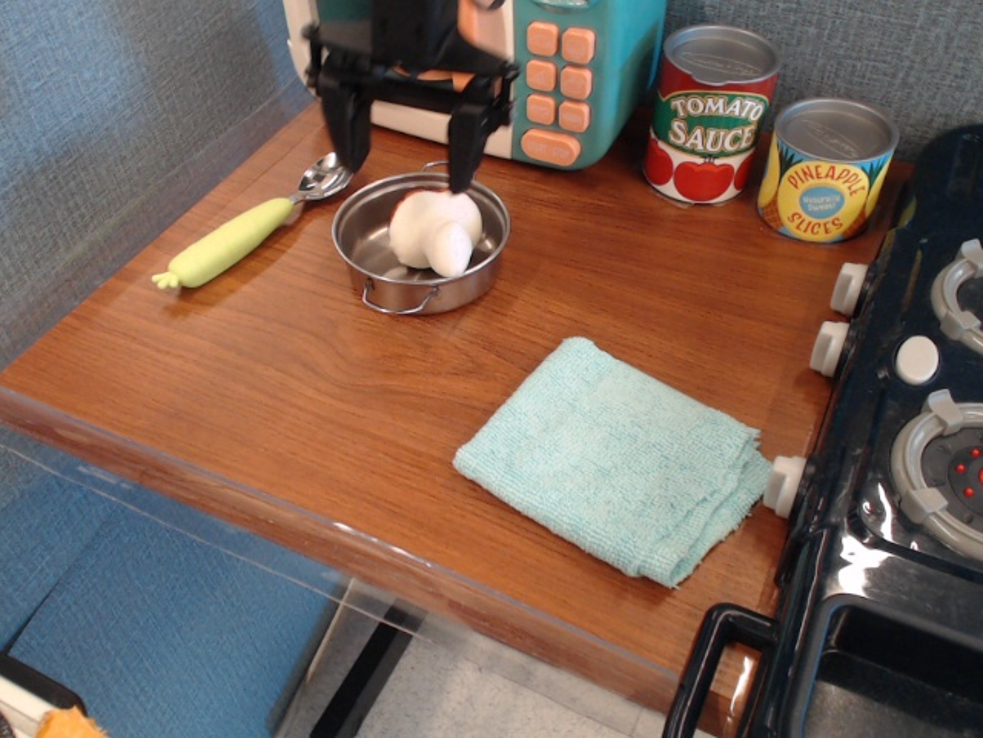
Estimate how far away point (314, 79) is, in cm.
44.9
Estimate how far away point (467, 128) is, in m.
0.43
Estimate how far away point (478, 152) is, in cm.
44.4
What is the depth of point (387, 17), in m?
0.41
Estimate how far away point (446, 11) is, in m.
0.42
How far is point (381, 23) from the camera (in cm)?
41.2
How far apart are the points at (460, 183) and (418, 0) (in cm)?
9.0
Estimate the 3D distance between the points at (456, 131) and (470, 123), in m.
0.008
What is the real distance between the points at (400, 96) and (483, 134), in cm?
4.4
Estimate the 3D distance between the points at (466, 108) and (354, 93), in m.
0.06
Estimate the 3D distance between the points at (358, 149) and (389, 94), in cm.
3.9
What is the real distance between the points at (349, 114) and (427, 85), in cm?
4.0
